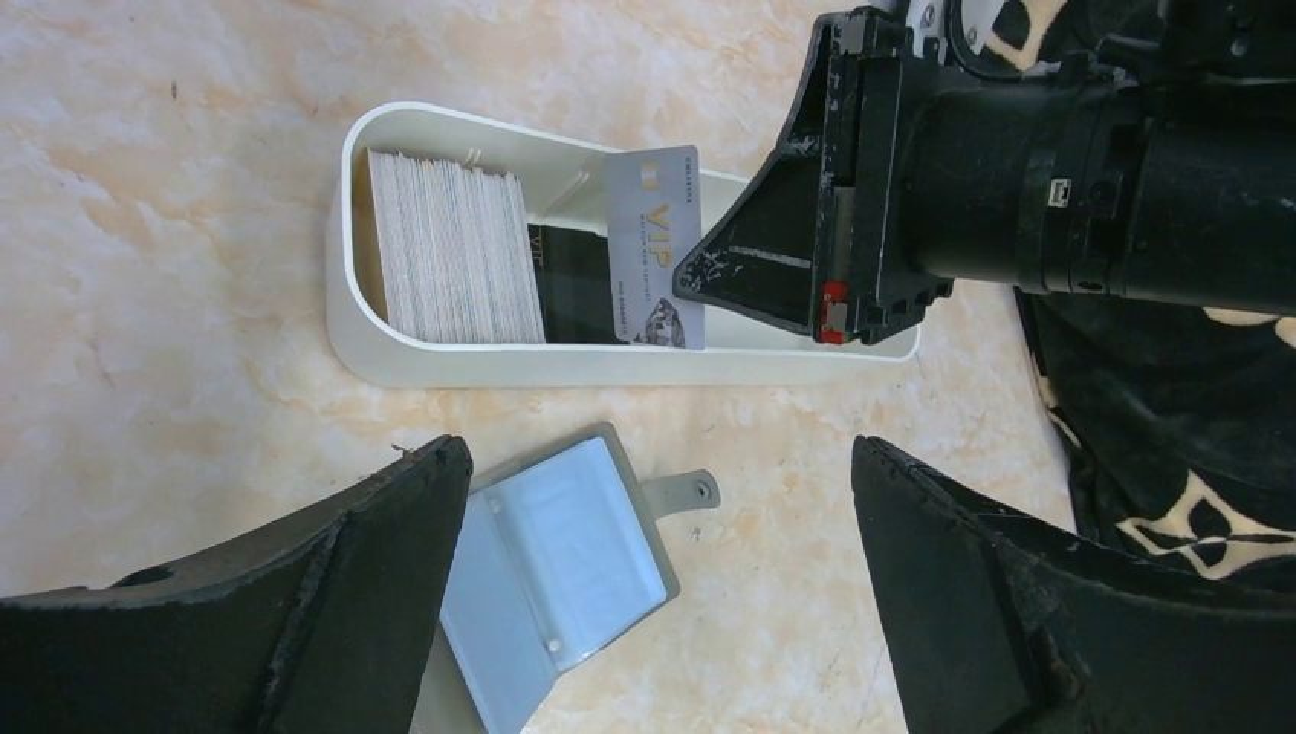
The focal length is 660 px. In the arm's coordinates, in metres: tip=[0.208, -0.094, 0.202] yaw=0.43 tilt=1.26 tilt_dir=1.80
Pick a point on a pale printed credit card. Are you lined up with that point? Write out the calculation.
Pale printed credit card: at (650, 176)
Spot straight below the gripper: (430, 524)
Gap right in the picture: about 0.045 m
Gap up in the picture: about 0.138 m
Picture right, in the arm's axes = (cos(yaw), sin(yaw)) = (cos(0.43), sin(0.43)) = (0.909, 0.417)
Picture up, in the arm's axes = (-sin(yaw), cos(yaw)) = (-0.417, 0.909)
Move = gap right * picture right + gap up * picture up = 0.045 * (0.909, 0.417) + 0.138 * (-0.417, 0.909) = (-0.017, 0.144) m
New position = tip + move = (0.208, -0.094) + (-0.017, 0.144) = (0.191, 0.050) m
Length of the move = sqrt((-0.017)^2 + 0.144^2) = 0.145 m
Lined up (within 0.02 m)? 0.145 >= 0.02, so no
